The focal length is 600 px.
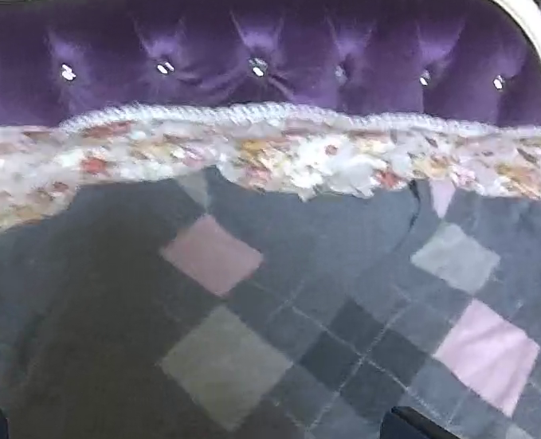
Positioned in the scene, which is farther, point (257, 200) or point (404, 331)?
point (257, 200)

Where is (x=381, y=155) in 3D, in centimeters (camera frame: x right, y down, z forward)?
(9.7, -5.6, 51.0)

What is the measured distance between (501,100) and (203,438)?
541 millimetres

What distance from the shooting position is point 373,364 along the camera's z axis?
29.8 cm

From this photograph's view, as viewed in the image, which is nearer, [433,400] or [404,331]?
[433,400]

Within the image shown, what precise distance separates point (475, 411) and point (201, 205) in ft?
0.755

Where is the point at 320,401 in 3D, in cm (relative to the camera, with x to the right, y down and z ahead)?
(2.5, 8.6, 27.4)

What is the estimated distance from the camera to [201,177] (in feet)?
1.437

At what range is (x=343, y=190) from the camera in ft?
1.541

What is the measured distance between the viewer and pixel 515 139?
581 millimetres

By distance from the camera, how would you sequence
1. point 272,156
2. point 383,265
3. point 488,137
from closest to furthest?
point 383,265, point 272,156, point 488,137

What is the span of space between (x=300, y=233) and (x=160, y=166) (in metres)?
0.142

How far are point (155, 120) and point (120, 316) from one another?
28.1 cm

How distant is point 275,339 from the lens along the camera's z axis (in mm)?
308

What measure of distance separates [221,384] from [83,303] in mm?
94

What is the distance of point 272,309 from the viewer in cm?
32.8

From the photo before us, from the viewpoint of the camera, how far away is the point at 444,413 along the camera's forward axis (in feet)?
0.895

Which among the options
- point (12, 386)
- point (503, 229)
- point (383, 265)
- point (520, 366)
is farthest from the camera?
point (503, 229)

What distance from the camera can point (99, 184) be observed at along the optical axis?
41.1 cm

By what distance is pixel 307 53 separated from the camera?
0.574 m

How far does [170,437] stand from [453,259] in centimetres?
22.7

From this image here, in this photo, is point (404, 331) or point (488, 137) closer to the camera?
point (404, 331)

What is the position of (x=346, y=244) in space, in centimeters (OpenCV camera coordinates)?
(5.0, 1.6, 39.1)
